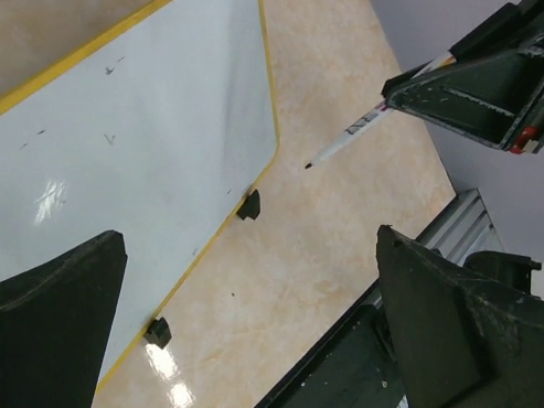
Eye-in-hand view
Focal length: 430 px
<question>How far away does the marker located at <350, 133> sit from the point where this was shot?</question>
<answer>31.5 centimeters</answer>
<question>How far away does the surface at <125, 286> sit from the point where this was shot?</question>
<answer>29.8 centimeters</answer>
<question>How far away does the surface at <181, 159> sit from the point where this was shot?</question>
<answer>31.4 centimeters</answer>
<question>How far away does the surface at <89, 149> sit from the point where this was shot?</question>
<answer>23.5 centimeters</answer>
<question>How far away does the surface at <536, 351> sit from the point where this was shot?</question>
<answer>6.9 centimeters</answer>
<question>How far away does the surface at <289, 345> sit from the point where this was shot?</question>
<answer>45.5 centimeters</answer>
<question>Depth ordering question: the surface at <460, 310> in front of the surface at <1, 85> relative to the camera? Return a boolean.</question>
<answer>True</answer>
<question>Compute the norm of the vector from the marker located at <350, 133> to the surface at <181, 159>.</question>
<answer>12.5 centimeters</answer>
